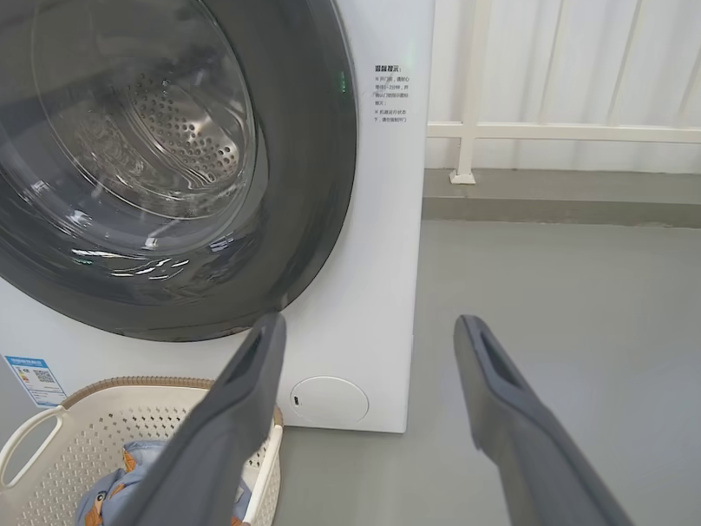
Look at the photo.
Which is nearer to us in this shot, the point at column 212, row 73 or the point at column 698, row 290? Format: JSON
Answer: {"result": "point at column 212, row 73"}
Which is nearer to us in this shot, the point at column 315, row 484 or the point at column 243, row 299? Format: JSON
Answer: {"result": "point at column 243, row 299"}
Which is nearer to us in this shot, the point at column 690, row 292 or the point at column 442, row 356? Format: JSON
Answer: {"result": "point at column 442, row 356"}
What's the camera's distance to the point at column 309, row 142? Report lengths in centimetres. Format: JSON
Answer: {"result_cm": 34.2}
What's the straight distance from the point at column 698, row 290 over to the point at column 315, row 484? Report lengths in centimetres. Format: JSON
Answer: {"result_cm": 87.9}
How far apart are the point at column 243, row 299 and the point at column 309, row 142 in real space, point to point? Report lengths in centimetres. Format: JSON
Answer: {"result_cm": 18.1}
